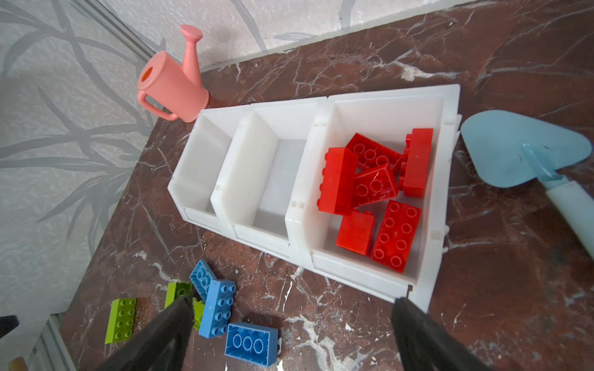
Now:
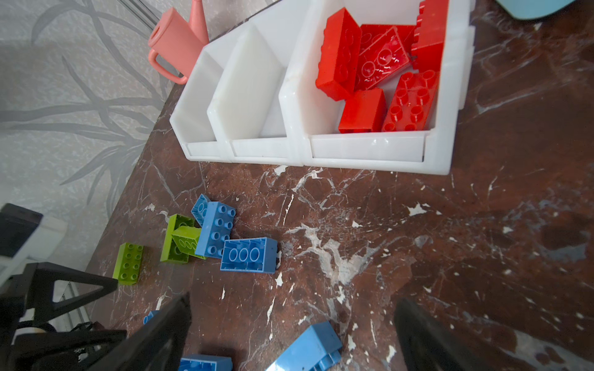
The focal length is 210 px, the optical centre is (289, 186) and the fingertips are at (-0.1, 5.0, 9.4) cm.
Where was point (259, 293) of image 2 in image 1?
out of view
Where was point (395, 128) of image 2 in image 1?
[383, 256]
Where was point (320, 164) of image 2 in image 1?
[319, 273]
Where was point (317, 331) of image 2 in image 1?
out of view
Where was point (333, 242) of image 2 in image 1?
[329, 340]
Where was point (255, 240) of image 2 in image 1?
[258, 330]
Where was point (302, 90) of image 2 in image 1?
[306, 216]
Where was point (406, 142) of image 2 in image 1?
[393, 286]
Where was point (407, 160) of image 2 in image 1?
[393, 297]
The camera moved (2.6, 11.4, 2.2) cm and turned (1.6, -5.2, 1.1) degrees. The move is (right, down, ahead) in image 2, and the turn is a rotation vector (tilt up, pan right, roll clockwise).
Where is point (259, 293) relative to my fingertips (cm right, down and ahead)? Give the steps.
Same point in image 1: out of view, so can't triangulate
Estimated depth ≈ 22.5 cm
Right of the camera ≈ -3.2 cm
Down from the camera ≈ 10.7 cm
Offset = (right, down, depth) − fingertips = (-3.2, 10.7, 22.5) − (-0.1, 5.0, 9.4) = (-3.1, 5.7, 13.1) cm
If I closed now, would that point be between the fingertips? no
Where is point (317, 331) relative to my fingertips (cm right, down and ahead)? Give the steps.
Same point in image 1: out of view, so can't triangulate
Estimated depth ≈ 15.3 cm
Right of the camera ≈ 2.1 cm
Down from the camera ≈ 9.9 cm
Offset = (right, down, depth) − fingertips = (2.1, 9.9, 15.3) − (-0.1, 5.0, 9.4) = (2.2, 4.9, 5.9) cm
If I closed now, would that point be between the fingertips? no
